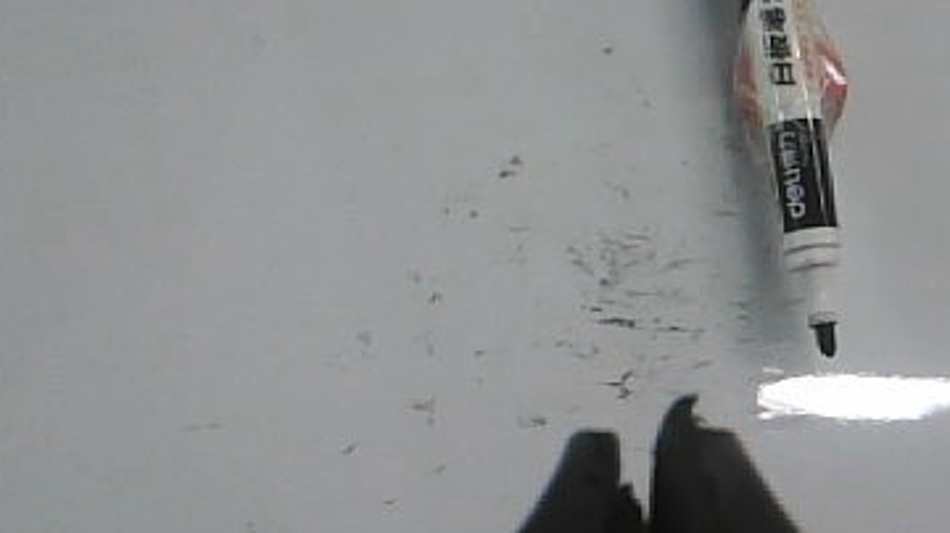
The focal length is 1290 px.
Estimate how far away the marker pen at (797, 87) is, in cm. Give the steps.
Real size ≈ 2.9 cm
Opposite edges: (738, 102), (843, 77)
Size in the image = sqrt((843 - 738)^2 + (102 - 77)^2) = 108 px
Depth = focal length * real size / size in the image = 1290 * 2.9 / 108 = 34.6 cm
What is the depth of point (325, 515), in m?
0.329
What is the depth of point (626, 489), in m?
0.122
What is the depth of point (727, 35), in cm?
35.1
